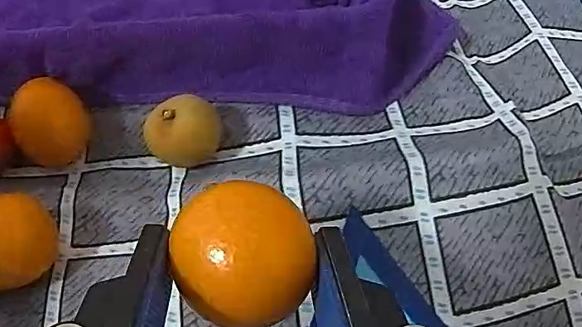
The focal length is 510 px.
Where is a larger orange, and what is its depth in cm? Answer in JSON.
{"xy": [238, 244], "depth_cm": 10.0}
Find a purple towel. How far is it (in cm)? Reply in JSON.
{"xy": [160, 28], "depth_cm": 18.5}
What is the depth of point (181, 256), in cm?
10.3
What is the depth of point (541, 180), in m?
0.15
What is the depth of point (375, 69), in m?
0.19
